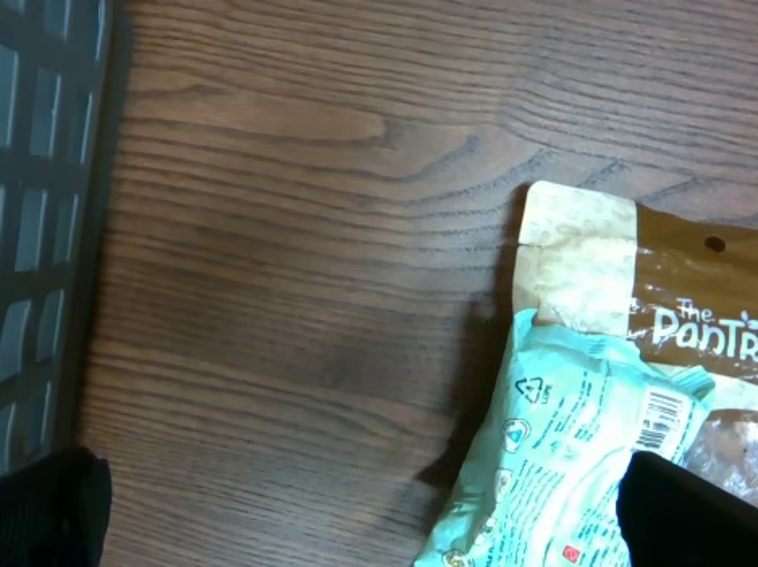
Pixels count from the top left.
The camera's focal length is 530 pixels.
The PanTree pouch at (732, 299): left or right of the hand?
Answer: Right.
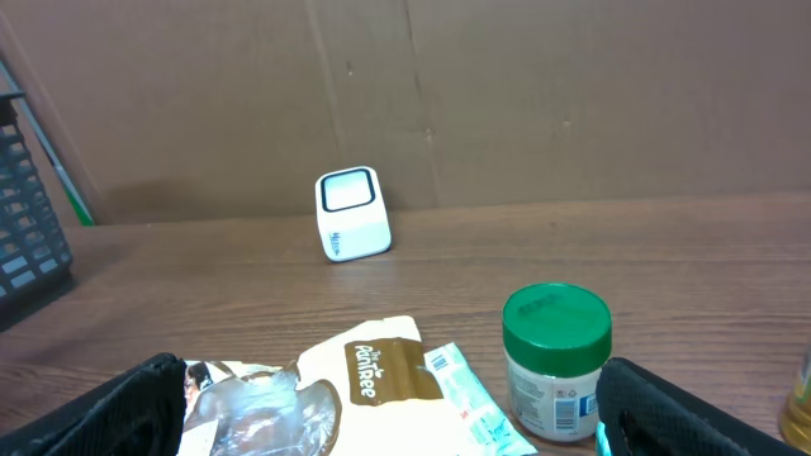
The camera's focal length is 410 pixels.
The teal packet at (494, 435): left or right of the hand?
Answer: Right.
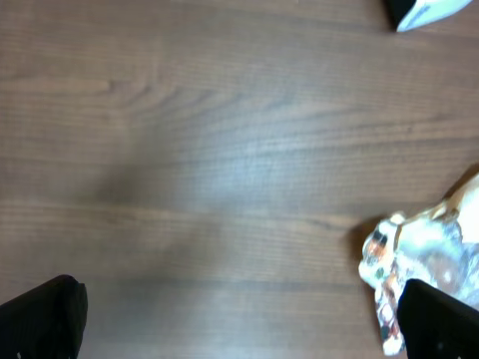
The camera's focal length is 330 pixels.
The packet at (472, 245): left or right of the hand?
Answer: Right.
